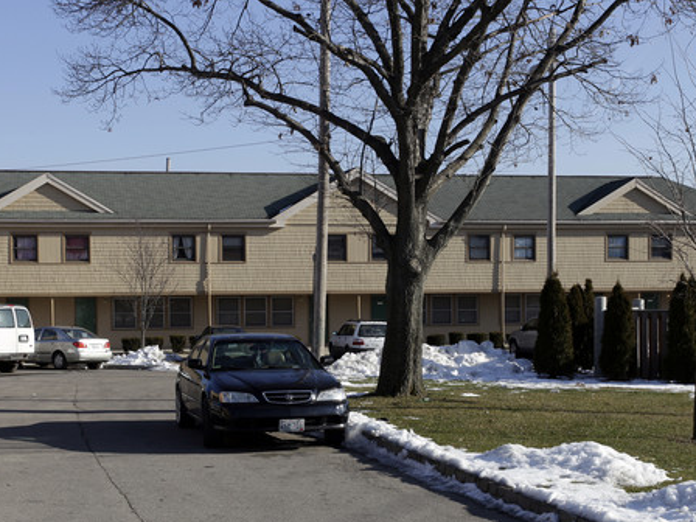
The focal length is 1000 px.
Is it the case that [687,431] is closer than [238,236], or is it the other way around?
[687,431]

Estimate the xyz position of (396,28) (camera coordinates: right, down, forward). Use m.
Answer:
(0.85, -4.04, 17.40)

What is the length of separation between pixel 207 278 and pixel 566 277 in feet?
52.0

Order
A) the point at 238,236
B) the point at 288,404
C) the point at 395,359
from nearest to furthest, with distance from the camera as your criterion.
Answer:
the point at 288,404, the point at 395,359, the point at 238,236

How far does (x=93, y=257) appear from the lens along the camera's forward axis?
137 feet

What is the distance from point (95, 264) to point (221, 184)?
7.42m

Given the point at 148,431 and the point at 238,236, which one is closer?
the point at 148,431

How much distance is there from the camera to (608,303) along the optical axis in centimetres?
2375

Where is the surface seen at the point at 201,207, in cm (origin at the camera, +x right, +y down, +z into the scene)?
(-646, -236, 4378)

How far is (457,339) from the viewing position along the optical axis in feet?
145

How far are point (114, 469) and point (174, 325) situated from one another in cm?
3309

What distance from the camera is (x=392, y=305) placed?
58.2 feet

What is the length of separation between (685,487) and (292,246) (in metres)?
35.5

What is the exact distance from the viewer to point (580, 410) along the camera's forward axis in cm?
1580

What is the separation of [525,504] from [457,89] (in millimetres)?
10368

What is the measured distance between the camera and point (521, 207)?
46.1 m

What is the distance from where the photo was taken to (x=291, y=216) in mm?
43213

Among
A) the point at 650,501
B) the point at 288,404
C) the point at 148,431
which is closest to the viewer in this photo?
the point at 650,501

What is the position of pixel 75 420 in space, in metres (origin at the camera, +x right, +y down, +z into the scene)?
(-4.50, 2.63, 16.37)

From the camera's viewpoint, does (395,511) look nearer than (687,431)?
Yes

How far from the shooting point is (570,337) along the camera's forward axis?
24.1 meters

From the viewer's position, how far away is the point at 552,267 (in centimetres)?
2973

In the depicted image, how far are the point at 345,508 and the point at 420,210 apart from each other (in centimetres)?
931
